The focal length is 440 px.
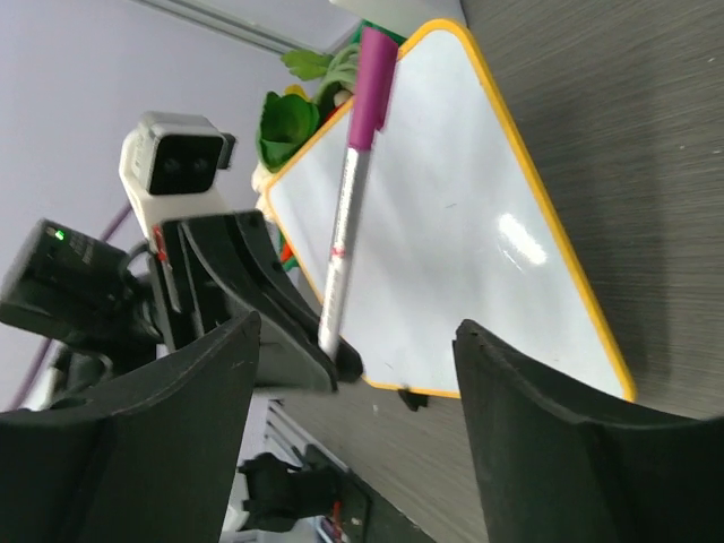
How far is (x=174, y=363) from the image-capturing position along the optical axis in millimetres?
98

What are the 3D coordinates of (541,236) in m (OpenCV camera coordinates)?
(0.107, -0.021, 0.267)

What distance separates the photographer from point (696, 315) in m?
0.280

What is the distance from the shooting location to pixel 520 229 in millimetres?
275

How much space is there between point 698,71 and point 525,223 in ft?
0.544

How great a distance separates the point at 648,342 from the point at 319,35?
2.631ft

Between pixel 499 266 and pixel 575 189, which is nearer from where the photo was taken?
pixel 499 266

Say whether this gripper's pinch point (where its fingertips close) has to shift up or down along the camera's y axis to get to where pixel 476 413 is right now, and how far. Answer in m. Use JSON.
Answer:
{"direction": "down", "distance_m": 0.022}

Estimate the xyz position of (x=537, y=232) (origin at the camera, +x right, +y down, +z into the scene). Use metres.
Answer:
(0.105, -0.023, 0.267)

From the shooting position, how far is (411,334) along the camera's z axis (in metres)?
0.432

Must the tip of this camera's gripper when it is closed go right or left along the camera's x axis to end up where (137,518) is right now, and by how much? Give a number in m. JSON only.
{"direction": "left", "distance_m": 0.035}

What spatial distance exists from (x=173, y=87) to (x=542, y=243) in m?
0.761

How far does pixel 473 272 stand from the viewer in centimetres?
32.6

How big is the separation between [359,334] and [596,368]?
28.3 centimetres

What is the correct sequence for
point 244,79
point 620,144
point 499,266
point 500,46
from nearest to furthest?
point 499,266 < point 620,144 < point 500,46 < point 244,79

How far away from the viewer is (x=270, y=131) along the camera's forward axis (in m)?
0.599

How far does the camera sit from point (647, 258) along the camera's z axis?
310 mm

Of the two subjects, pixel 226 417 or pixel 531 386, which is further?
pixel 226 417

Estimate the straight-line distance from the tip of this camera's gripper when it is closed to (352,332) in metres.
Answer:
0.383

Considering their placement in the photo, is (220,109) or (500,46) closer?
(500,46)

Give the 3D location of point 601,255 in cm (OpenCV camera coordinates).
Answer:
(18.3, -1.2, 33.9)

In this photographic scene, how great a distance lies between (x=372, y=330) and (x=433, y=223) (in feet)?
0.631

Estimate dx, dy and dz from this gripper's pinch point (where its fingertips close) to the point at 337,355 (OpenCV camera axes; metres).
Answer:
(-0.010, 0.023, 0.067)

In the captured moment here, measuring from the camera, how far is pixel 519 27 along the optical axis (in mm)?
437

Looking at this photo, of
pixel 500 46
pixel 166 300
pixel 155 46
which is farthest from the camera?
pixel 155 46

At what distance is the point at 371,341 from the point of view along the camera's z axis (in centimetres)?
50.1

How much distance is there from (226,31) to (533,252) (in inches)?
31.14
